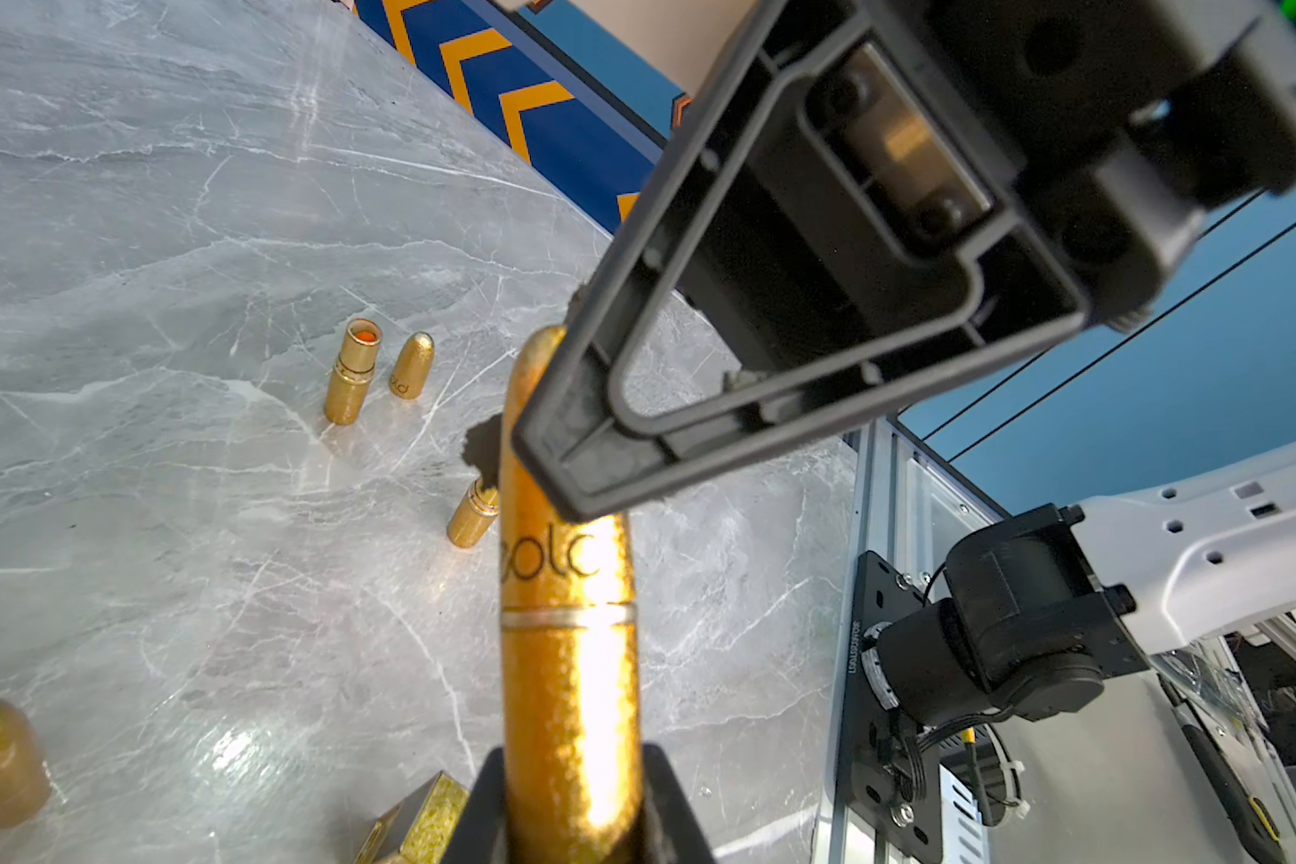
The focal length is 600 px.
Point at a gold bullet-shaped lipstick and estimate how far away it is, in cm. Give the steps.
Location: (570, 631)
Opposite edges: (500, 630), (635, 624)
Apparent size = sqrt((635 - 500)^2 + (630 - 624)^2) = 135 px
Actual size ≈ 1.7 cm
Distance = focal length * actual size / apparent size = 600 * 1.7 / 135 = 7.6 cm
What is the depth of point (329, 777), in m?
0.229
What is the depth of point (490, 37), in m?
0.618
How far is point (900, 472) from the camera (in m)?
0.595
